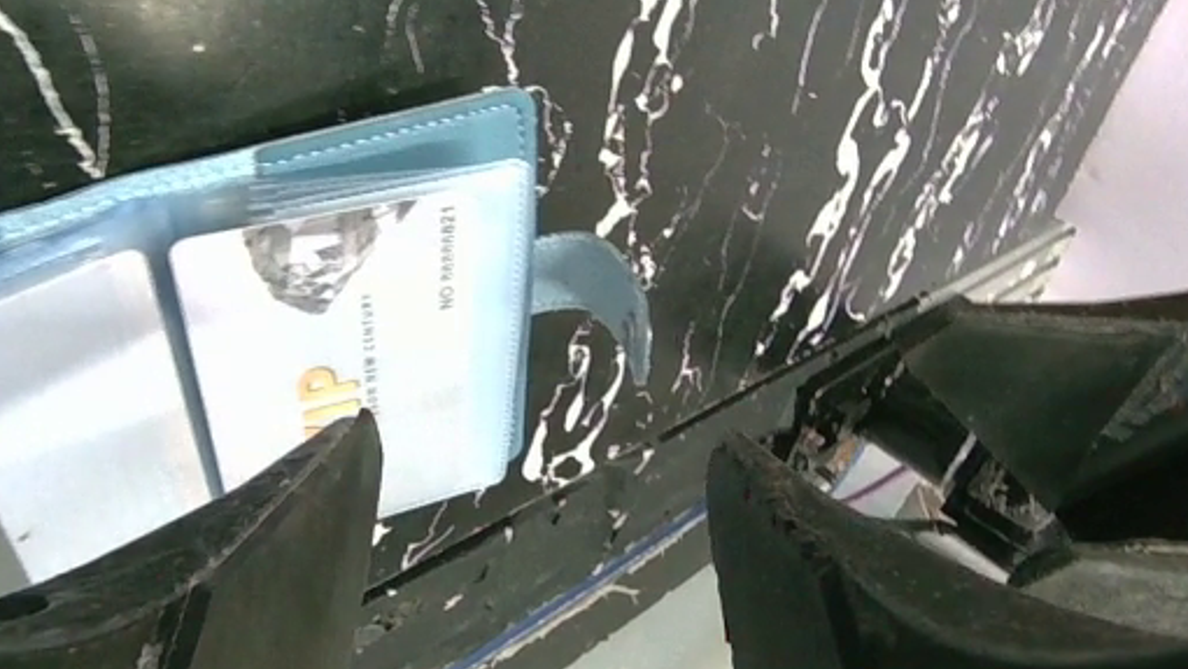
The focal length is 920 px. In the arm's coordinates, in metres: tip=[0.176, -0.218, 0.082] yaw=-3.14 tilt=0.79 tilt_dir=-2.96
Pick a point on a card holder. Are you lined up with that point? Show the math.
Card holder: pixel (50, 376)
Spot straight below the gripper: (363, 295)
Gap right in the image ≈ -0.053 m
Gap up in the image ≈ 0.009 m (as if seen from straight overhead; perspective puts the point's pixel below the landing spot)
Image right, in the arm's axes = (cos(yaw), sin(yaw)) = (cos(-3.14), sin(-3.14)) = (-1.000, -0.002)
Image up, in the arm's axes = (-sin(yaw), cos(yaw)) = (0.002, -1.000)
Move = gap right × image right + gap up × image up = -0.053 × (-1.000, -0.002) + 0.009 × (0.002, -1.000) = (0.053, -0.009) m
Target = tip + move = (0.176, -0.218) + (0.053, -0.009) = (0.229, -0.227) m
Distance to move = √(0.053² + (-0.009)²) = 0.054 m
Lined up (within 0.02 m)? 0.054 ≥ 0.02, so no
